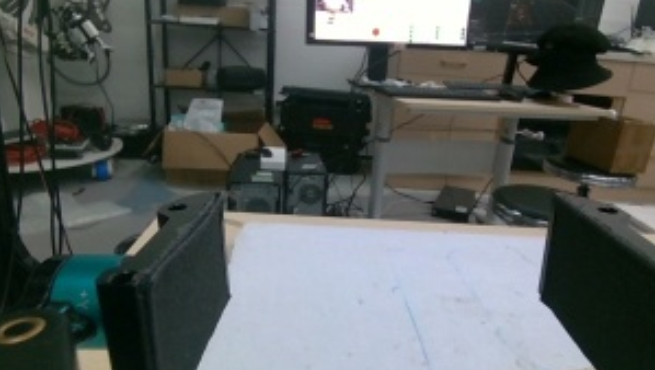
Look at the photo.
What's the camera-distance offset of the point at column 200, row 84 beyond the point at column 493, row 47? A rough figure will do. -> In this image, the point at column 200, row 84 is behind the point at column 493, row 47 by roughly 1.0 m.
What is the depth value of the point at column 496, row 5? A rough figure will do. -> Looking through the camera, the point at column 496, row 5 is about 1.8 m away.
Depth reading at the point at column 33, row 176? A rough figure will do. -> The point at column 33, row 176 appears at a camera distance of 2.5 m.
